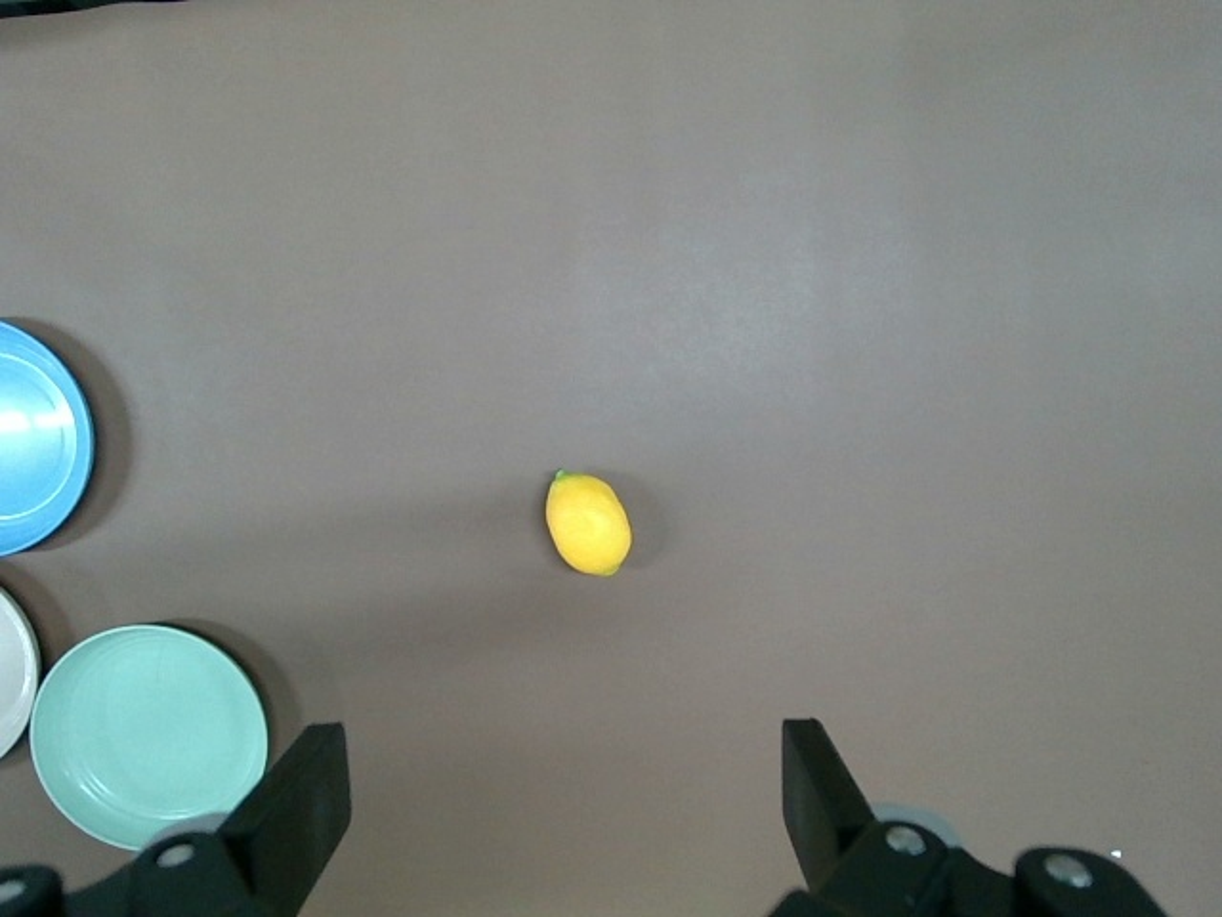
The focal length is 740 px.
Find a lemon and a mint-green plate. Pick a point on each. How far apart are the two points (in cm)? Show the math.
Lemon: at (587, 520), depth: about 57.2 cm
Mint-green plate: at (146, 725), depth: about 62.9 cm
Gap in the image plane: about 42.3 cm
Depth gap = 62.9 - 57.2 = 5.7 cm
Total distance = sqrt(gap in the image plane^2 + depth gap^2) = sqrt(42.3^2 + 5.7^2) = 42.7 cm
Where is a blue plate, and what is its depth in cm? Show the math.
Location: (44, 411)
Edge pixels: (46, 348), (46, 535)
Span in the image = 535 - 348 = 187 px
True span: about 15.3 cm
Distance = focal length * true span / span in the image = 740 * 15.3 / 187 = 60.5 cm
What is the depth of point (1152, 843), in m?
0.65
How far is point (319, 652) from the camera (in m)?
0.63
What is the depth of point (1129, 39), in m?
0.58
